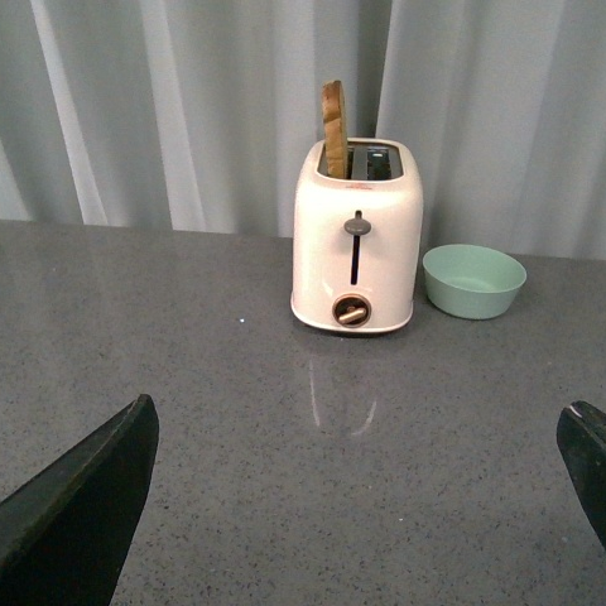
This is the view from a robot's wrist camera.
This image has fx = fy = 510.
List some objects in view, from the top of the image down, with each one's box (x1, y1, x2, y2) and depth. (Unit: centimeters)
bread slice: [322, 81, 348, 179]; 49.9 cm
cream toaster: [292, 138, 423, 333]; 47.8 cm
mint green bowl: [423, 244, 526, 319]; 65.8 cm

